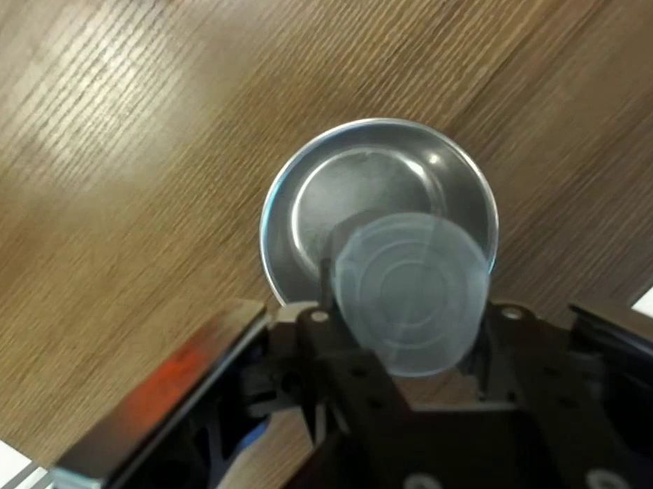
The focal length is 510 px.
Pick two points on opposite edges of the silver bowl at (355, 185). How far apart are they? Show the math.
True span: about 11.2 cm
Edges: (260, 224), (487, 181)
Span in pixels = sqrt((487 - 260)^2 + (224 - 181)^2) = 231 px
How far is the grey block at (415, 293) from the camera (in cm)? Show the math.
True span: about 4.3 cm
Edges: (384, 216), (446, 370)
Span in pixels = sqrt((446 - 384)^2 + (370 - 216)^2) = 166 px
Distance from the camera = focal length * true span / span in pixels = 510 * 4.3 / 166 = 13.2 cm
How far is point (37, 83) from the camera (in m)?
0.279
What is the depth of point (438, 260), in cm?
13.4
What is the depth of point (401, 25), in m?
0.275
